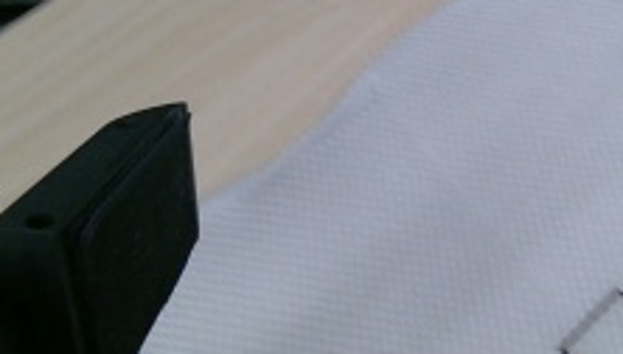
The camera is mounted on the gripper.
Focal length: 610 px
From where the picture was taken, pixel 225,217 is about 28.2 centimeters away.
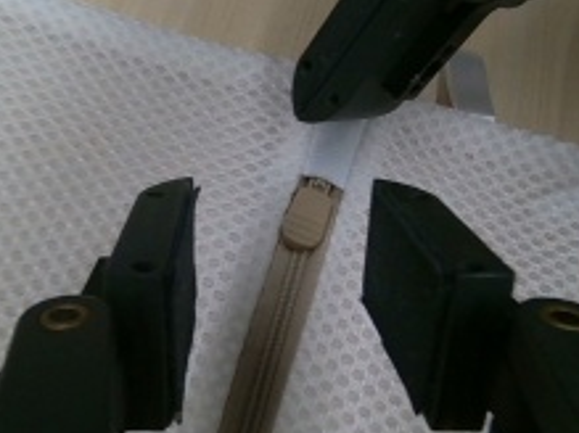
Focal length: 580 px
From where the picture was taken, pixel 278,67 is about 17.4 centimeters away.
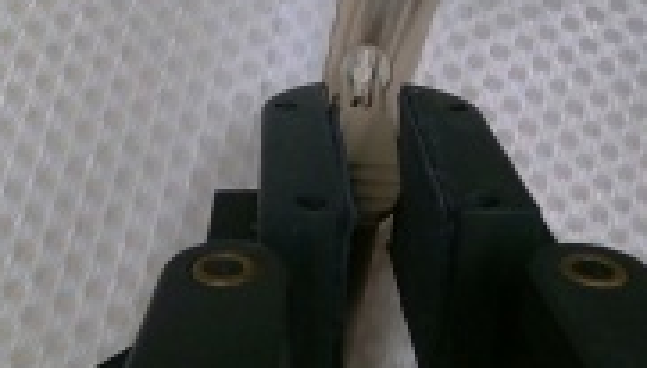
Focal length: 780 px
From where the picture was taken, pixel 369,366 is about 10.7 centimeters away.
